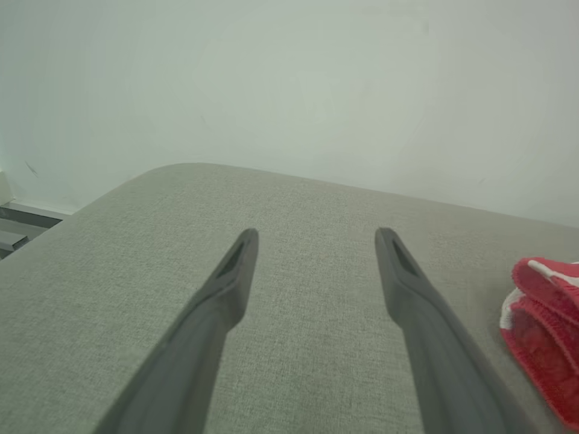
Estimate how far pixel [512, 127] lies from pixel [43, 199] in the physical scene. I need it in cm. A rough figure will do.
114 centimeters
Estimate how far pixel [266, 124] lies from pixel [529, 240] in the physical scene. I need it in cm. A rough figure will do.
50 centimeters
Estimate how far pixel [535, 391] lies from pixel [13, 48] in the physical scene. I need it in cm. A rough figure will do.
102 centimeters
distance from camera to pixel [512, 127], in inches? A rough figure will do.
20 inches
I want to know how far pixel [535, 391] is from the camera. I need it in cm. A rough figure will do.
18 centimeters
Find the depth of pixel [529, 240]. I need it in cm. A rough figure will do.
35 centimeters
